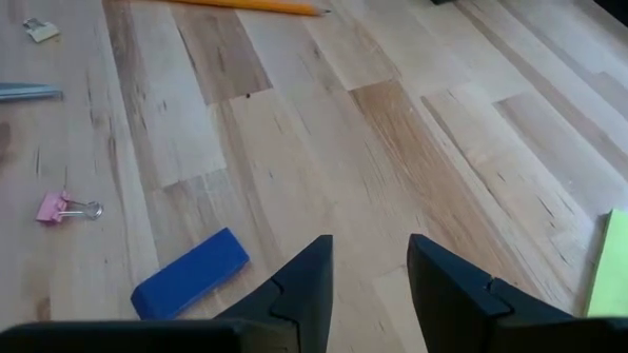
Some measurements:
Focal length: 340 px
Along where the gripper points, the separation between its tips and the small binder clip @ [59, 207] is 6 centimeters.
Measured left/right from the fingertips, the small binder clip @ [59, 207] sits 15 centimeters to the left.
